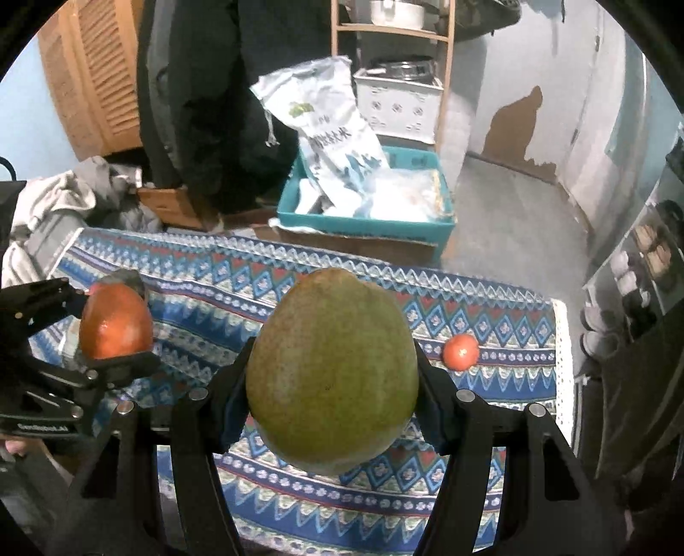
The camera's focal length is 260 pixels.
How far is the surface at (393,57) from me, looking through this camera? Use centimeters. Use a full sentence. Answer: Relative to the camera, the surface at (393,57) sits at a depth of 57.5cm.
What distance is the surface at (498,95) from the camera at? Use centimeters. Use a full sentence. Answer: Along the camera's viewing axis, the surface at (498,95) is 93.4cm out.
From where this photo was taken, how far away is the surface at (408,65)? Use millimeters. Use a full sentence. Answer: In this image, the depth of the surface at (408,65) is roughly 527mm.
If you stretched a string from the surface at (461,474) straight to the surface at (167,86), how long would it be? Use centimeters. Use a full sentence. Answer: The direct distance between the surface at (461,474) and the surface at (167,86) works out to 71.0cm.
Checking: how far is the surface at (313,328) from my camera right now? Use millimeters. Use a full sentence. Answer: The surface at (313,328) has a depth from the camera of 72mm.
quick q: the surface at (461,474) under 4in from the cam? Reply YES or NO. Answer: YES.
